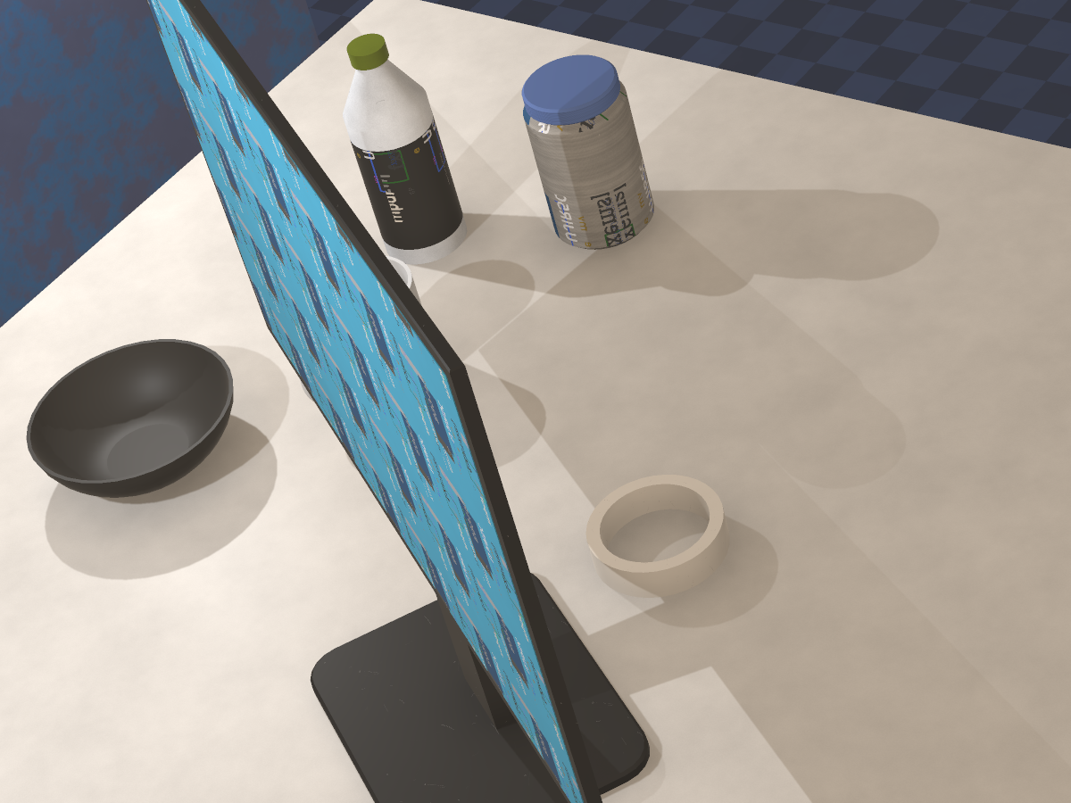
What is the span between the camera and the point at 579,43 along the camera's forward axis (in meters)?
2.389

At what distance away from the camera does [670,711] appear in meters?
1.774

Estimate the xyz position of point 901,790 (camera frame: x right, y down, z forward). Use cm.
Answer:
(22.3, 23.6, 168.2)

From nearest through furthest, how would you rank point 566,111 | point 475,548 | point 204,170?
point 475,548
point 566,111
point 204,170

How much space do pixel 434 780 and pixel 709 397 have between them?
389 mm

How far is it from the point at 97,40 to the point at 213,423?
0.504 meters

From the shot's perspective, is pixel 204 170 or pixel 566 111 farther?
pixel 204 170

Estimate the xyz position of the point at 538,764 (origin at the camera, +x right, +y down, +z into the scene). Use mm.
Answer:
(2, 229, 1751)

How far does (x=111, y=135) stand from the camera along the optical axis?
2.475m

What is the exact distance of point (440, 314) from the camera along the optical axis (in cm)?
214.3

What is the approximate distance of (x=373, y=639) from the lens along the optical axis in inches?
73.67

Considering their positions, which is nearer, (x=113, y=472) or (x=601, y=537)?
(x=601, y=537)

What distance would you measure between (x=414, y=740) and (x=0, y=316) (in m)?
0.801

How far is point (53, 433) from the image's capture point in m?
2.093

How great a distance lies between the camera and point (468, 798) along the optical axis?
174.2 cm

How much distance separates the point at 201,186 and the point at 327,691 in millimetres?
648

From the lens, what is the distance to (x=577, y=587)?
1.879 m

